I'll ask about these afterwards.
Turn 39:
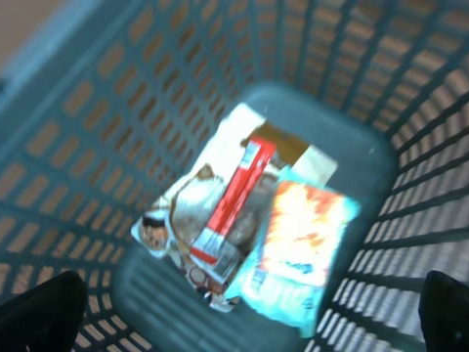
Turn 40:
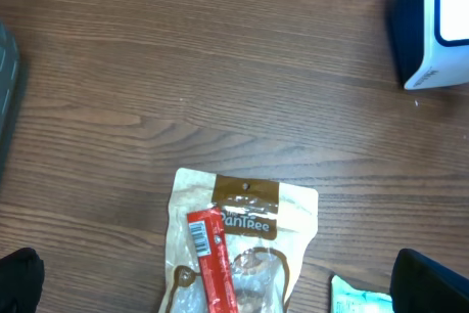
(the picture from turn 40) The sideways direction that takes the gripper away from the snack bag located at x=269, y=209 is left.
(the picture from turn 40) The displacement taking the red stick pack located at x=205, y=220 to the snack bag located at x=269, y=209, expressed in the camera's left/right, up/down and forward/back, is 6.5 cm right, 0.8 cm up and 1.6 cm forward.
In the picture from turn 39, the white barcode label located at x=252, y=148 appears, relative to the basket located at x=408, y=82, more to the left.
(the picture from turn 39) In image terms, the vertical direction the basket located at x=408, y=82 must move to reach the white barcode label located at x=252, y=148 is down.
